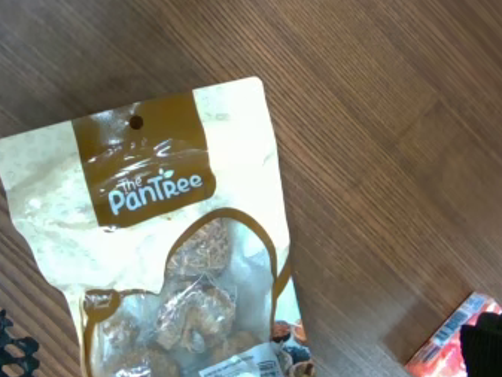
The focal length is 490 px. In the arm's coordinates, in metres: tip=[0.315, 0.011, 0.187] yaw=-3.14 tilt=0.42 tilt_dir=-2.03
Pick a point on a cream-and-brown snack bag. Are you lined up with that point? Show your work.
Cream-and-brown snack bag: pixel (146, 245)
Going straight down, the gripper lands at: (164, 206)
Offset right in the picture ≈ -0.010 m
Offset up in the picture ≈ -0.022 m
Picture right, in the arm's axes = (cos(yaw), sin(yaw)) = (cos(-3.14), sin(-3.14)) = (-1.000, -0.002)
Picture up, in the arm's axes = (-sin(yaw), cos(yaw)) = (0.002, -1.000)
Move = offset right × picture right + offset up × picture up = -0.010 × (-1.000, -0.002) + (-0.022) × (0.002, -1.000) = (0.010, 0.022) m
Goal = tip + move = (0.315, 0.011) + (0.010, 0.022) = (0.325, 0.033) m
Length of the move = √(0.010² + 0.022²) = 0.024 m
Lined up (within 0.02 m)? 0.024 ≥ 0.02, so no
